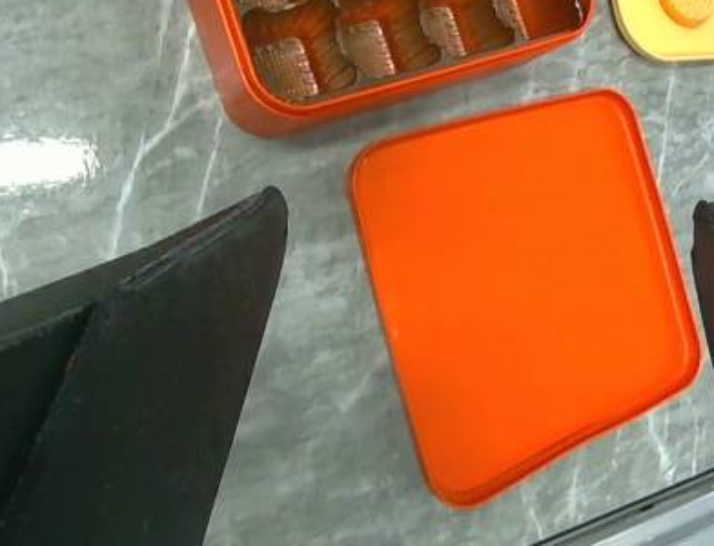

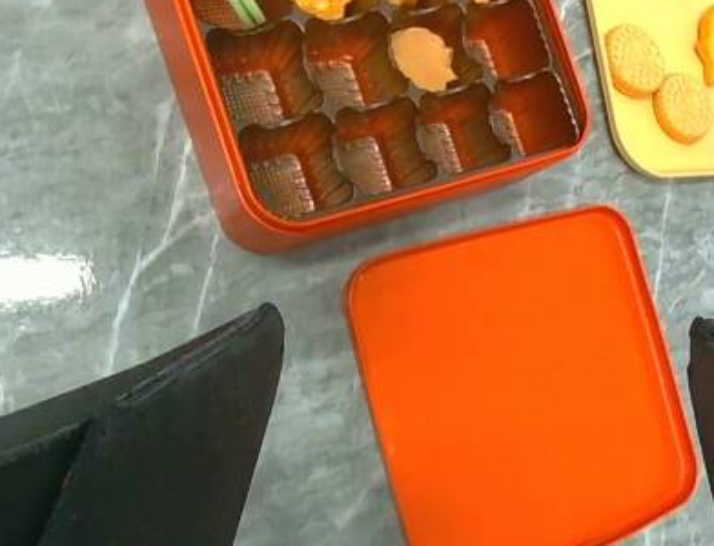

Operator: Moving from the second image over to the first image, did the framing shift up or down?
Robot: down
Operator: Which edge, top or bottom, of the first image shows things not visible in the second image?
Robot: bottom
